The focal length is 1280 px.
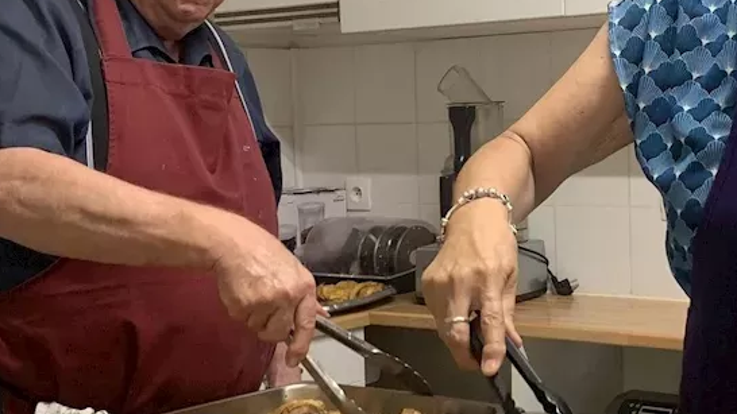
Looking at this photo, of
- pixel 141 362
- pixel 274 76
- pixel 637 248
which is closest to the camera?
pixel 141 362

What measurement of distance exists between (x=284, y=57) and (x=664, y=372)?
153cm

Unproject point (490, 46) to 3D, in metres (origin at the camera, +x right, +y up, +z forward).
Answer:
(0.33, 0.44, 3.48)

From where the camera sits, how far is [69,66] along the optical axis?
1698 mm

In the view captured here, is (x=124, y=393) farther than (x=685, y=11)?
Yes

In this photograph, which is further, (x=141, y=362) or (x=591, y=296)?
(x=591, y=296)

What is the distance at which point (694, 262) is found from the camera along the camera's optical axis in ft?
4.48

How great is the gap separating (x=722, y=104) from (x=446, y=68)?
2.25 metres

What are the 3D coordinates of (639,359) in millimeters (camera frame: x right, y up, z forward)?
(698, -395, 3270)

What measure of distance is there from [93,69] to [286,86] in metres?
2.25

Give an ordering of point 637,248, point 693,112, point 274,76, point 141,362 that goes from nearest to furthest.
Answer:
point 693,112, point 141,362, point 637,248, point 274,76

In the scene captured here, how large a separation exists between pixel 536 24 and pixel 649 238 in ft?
2.04

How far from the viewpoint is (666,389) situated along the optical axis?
10.5 feet

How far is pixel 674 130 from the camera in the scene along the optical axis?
4.57 feet

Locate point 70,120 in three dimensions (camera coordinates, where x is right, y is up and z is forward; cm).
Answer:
(-36, 11, 164)

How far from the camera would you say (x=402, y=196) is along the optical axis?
3.75m

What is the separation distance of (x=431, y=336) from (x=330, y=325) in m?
1.81

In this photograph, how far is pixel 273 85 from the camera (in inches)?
155

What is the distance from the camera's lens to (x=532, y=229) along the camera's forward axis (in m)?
3.48

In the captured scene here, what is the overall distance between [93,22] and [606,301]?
1834 millimetres

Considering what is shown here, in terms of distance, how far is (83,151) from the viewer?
171 centimetres

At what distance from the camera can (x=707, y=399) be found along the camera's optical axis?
4.48 feet

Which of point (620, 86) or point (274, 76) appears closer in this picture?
point (620, 86)
